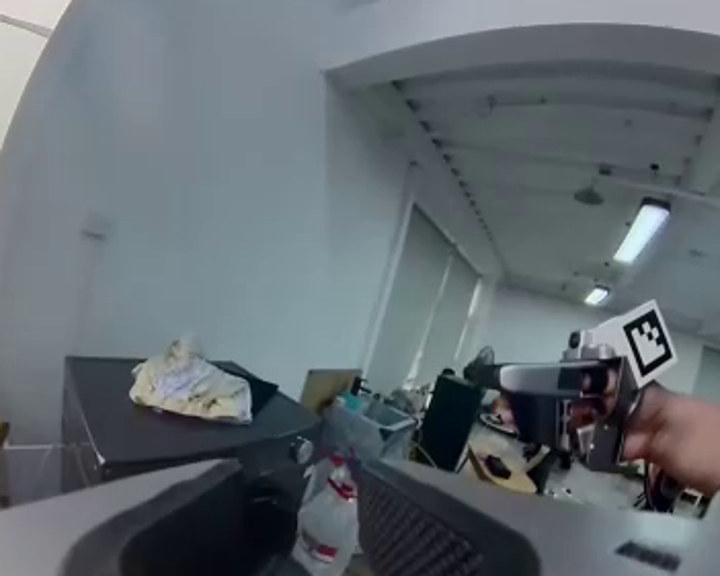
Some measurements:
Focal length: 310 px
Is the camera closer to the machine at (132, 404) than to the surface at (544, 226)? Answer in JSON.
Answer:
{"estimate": true}
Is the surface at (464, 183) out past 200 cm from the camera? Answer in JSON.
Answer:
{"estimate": true}
